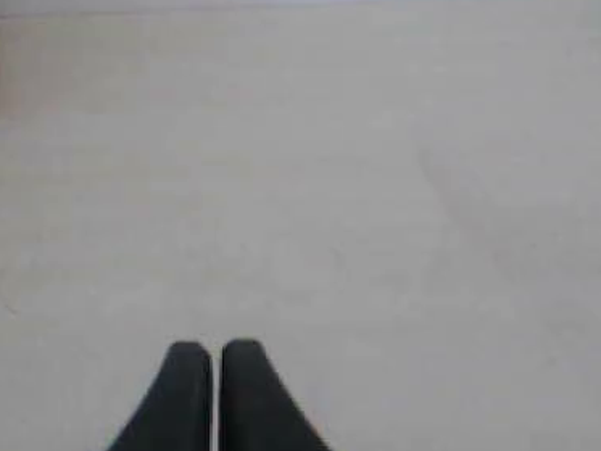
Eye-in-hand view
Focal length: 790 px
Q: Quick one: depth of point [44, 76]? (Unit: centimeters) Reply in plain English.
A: Looking through the camera, point [44, 76] is about 56 cm away.
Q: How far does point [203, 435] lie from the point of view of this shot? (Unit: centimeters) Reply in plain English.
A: From the look of it, point [203, 435] is 9 cm from the camera.
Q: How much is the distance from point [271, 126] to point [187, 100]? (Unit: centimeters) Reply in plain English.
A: The 3D distance between point [271, 126] and point [187, 100] comes to 7 cm.
